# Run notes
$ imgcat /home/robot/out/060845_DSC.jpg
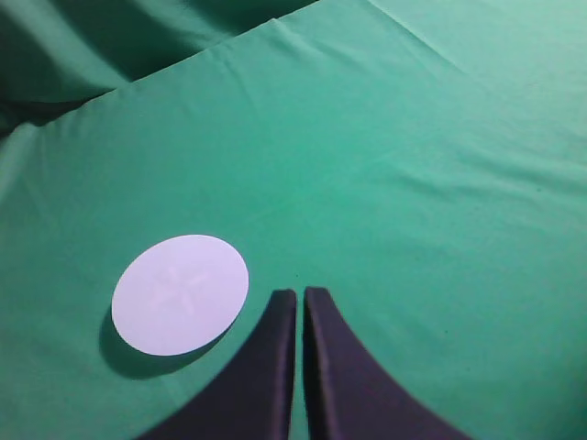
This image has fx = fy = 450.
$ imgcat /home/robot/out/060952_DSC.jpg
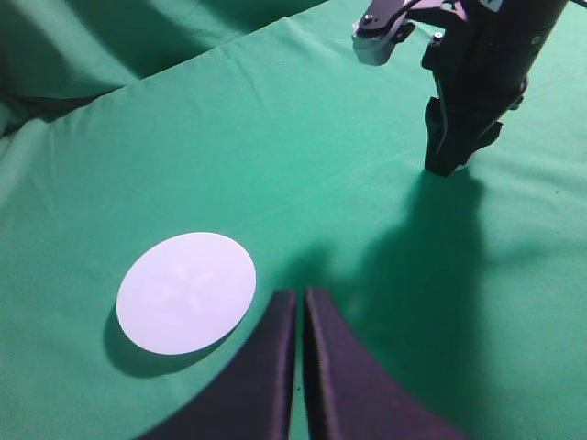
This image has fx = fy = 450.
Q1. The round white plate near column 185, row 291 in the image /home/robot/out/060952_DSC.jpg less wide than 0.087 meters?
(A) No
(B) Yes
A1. (A) No

